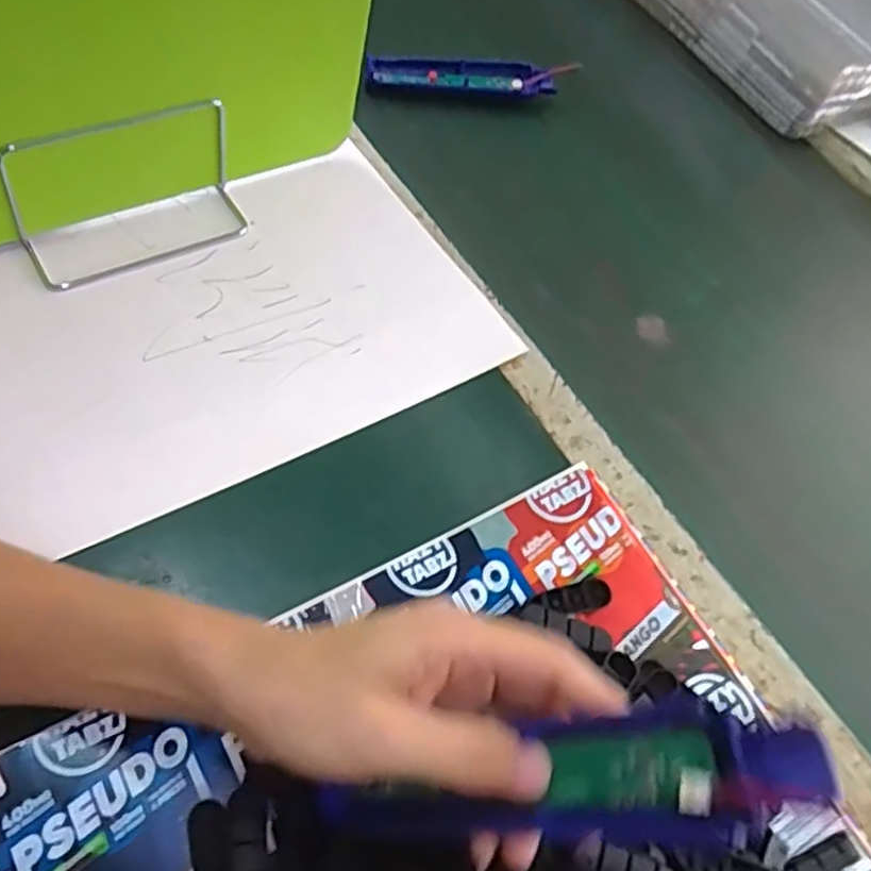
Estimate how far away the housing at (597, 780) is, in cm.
25.3
